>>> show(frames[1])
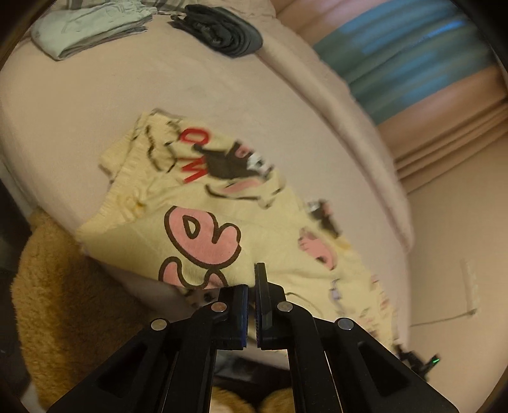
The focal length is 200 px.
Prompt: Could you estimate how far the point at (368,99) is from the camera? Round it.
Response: Approx. 101 centimeters.

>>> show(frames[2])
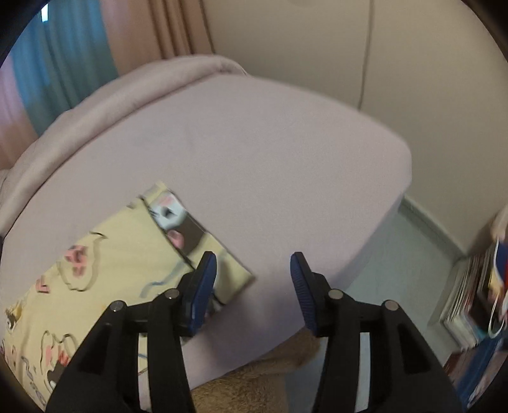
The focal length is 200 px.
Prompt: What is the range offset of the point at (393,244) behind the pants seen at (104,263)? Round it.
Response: Approx. 48 centimeters.

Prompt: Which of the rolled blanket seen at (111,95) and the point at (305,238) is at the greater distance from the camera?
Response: The rolled blanket seen at (111,95).

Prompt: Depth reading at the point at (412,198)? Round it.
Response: Approx. 61 centimeters.

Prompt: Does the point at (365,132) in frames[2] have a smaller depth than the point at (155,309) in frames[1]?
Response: No.

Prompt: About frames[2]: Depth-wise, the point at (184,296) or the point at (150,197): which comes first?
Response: The point at (184,296).

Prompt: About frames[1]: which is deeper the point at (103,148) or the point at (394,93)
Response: The point at (394,93).

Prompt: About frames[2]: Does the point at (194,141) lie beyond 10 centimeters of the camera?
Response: Yes.

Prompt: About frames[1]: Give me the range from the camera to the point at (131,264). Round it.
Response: Approx. 10 centimeters.

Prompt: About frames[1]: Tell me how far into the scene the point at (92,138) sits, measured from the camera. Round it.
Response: Approx. 13 centimeters.

